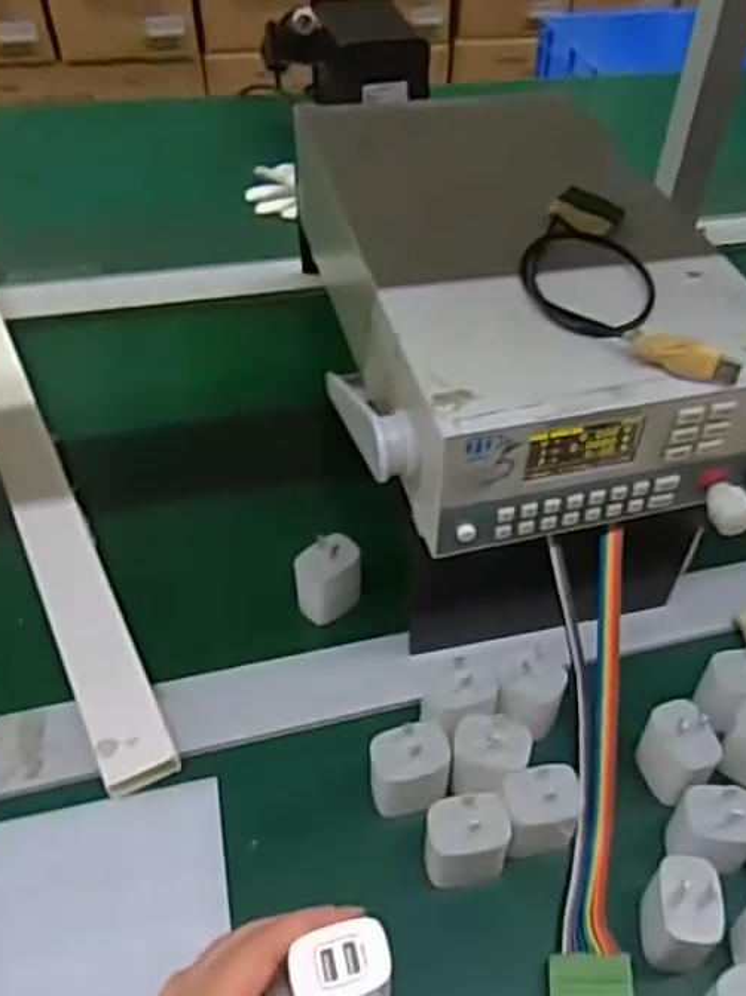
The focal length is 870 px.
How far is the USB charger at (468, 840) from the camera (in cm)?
44.8
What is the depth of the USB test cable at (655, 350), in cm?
48.2
